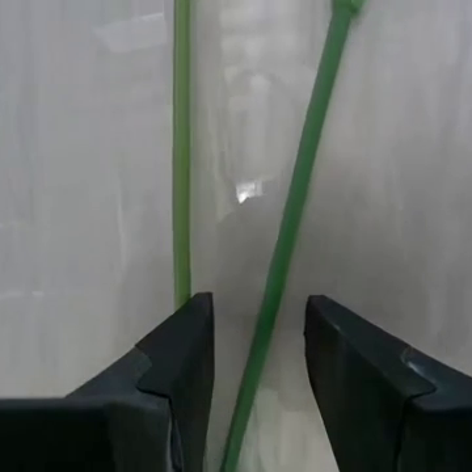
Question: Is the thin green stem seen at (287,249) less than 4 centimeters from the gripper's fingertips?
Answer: yes

